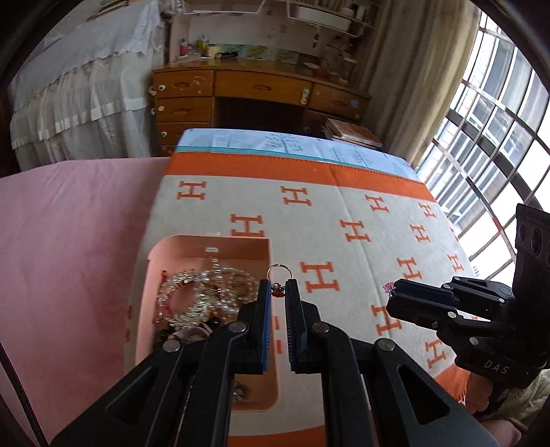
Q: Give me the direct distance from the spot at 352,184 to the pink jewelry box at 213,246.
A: 31.6 cm.
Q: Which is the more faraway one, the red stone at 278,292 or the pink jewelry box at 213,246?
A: The pink jewelry box.
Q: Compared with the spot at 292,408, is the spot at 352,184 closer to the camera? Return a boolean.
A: False
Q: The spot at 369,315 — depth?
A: 24.7 cm.
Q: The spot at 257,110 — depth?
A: 109.3 cm.
